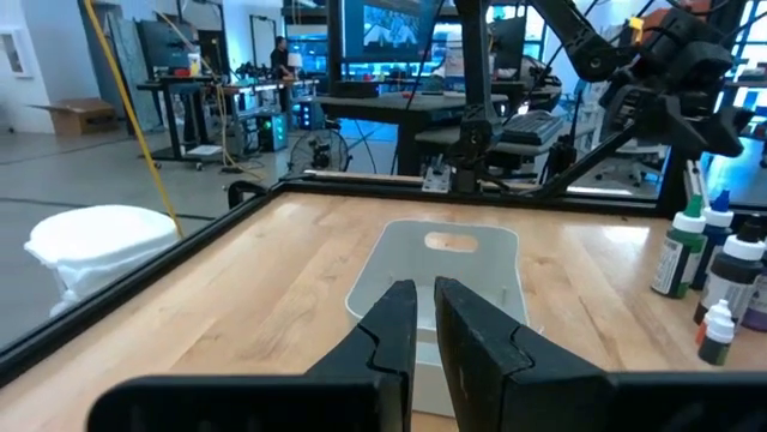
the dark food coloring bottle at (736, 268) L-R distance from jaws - Right by 12.3 inches
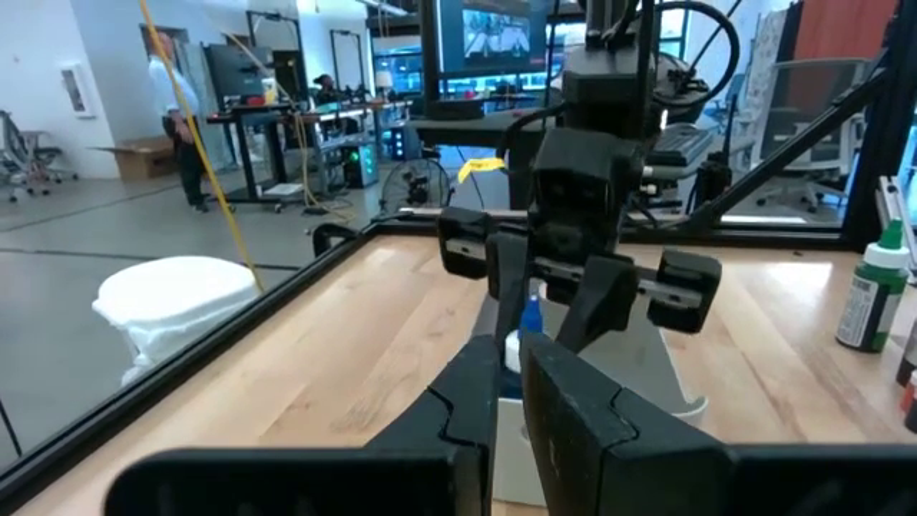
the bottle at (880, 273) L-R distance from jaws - Right by 13.6 inches
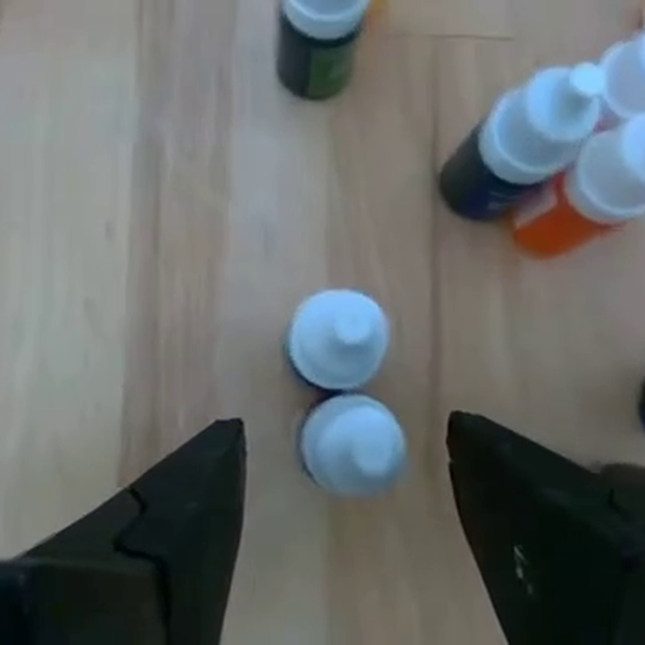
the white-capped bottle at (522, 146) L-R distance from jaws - Right by 1.3 inches
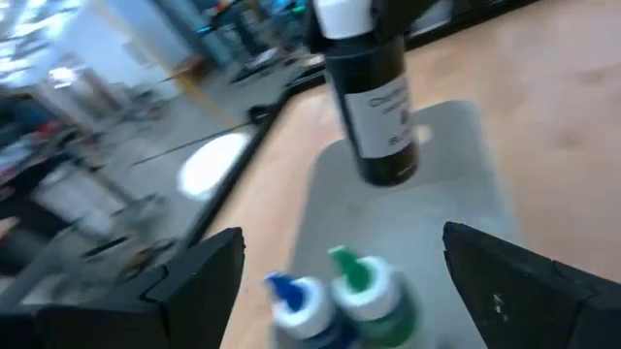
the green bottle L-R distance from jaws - Right by 0.6 inches
